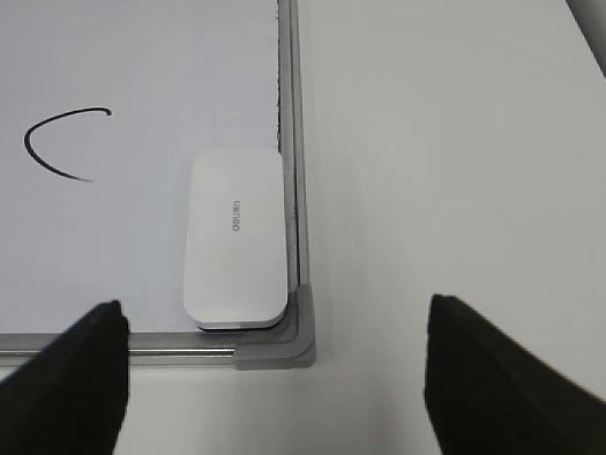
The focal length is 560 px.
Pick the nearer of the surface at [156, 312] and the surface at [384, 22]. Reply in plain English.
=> Should be the surface at [156, 312].
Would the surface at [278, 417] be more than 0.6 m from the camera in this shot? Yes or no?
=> No.
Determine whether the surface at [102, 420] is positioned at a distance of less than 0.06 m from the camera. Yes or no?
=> No.
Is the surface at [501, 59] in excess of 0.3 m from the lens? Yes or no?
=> Yes.
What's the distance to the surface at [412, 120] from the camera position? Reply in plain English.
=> It's 0.452 m away.
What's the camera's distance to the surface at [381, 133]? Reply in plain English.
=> I'd estimate 0.444 m.
